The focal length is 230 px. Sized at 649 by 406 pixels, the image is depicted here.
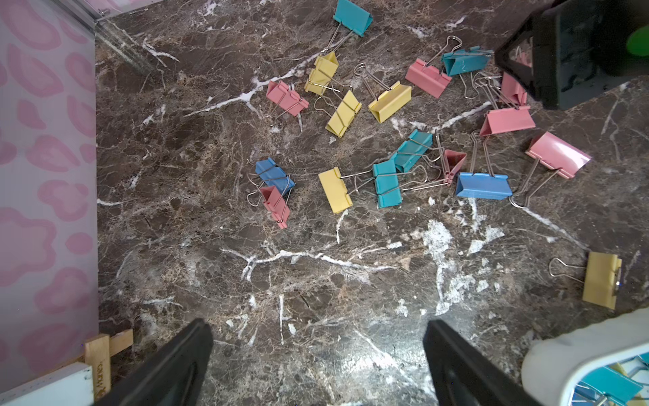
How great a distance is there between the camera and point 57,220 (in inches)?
13.25

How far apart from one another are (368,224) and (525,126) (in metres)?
0.21

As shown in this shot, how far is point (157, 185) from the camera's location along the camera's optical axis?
1.105 ft

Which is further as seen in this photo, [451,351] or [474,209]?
[474,209]

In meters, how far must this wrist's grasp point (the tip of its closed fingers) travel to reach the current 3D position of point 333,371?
0.22

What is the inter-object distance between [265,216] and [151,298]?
0.19 m

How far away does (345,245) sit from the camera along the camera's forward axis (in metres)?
0.29

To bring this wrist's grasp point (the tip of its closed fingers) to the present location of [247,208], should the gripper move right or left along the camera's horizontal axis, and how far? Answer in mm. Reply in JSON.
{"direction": "left", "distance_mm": 95}

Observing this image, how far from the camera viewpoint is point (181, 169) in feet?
1.10

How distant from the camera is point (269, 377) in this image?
0.28 meters

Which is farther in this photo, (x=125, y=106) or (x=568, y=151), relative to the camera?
(x=125, y=106)

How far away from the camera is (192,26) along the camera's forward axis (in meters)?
0.37

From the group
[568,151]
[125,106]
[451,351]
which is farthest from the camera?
[125,106]

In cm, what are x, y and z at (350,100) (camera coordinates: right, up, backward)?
(4.3, 12.4, -29.5)

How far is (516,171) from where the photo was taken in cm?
27.1

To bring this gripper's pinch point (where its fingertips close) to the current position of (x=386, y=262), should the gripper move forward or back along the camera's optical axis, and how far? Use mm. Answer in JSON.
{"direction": "forward", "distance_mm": 183}

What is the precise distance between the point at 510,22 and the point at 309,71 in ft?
0.88

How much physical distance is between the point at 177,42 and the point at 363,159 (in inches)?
13.71

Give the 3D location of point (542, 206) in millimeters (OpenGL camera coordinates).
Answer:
(261, -4, -263)

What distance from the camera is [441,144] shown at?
28.7 centimetres

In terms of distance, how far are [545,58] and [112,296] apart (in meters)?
0.53

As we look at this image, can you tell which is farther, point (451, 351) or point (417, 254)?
point (417, 254)

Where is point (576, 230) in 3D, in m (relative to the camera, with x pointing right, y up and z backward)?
(0.292, -0.029, -0.255)

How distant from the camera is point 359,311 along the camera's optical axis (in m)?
0.28

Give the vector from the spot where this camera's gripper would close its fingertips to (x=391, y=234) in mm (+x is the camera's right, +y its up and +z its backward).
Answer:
(92, 13, -186)

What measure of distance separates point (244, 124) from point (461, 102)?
294 mm

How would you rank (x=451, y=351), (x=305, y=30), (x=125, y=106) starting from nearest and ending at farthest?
1. (x=451, y=351)
2. (x=305, y=30)
3. (x=125, y=106)
